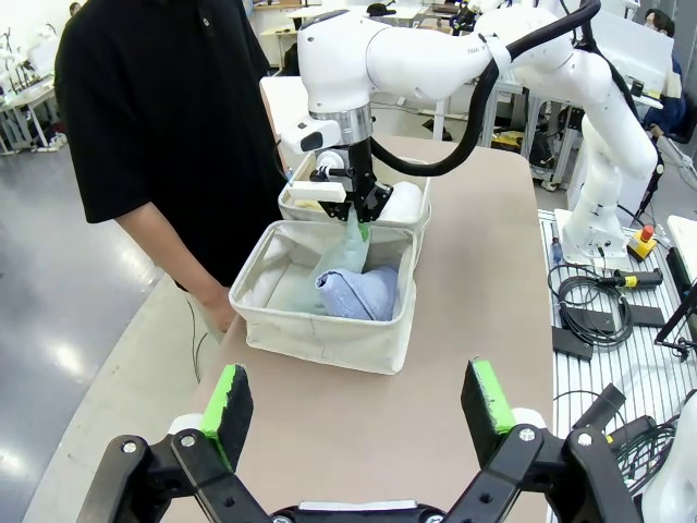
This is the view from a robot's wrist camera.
Measured from the camera, the farther of pixel (x=457, y=406) and pixel (x=521, y=503) is pixel (x=457, y=406).
From the viewpoint of this photo, pixel (x=462, y=298) is 743mm away.
Pixel (x=101, y=288) has a depth from the camera of 2019mm.
The distance from the camera to pixel (x=74, y=281) exceeds that to pixel (x=270, y=318) by 1464mm.
distance from pixel (x=521, y=503) to pixel (x=457, y=406) is roughly 191mm
Looking through the camera, pixel (x=616, y=49) is about 1605mm away.
From pixel (x=462, y=298) to pixel (x=270, y=318) it is 371mm.
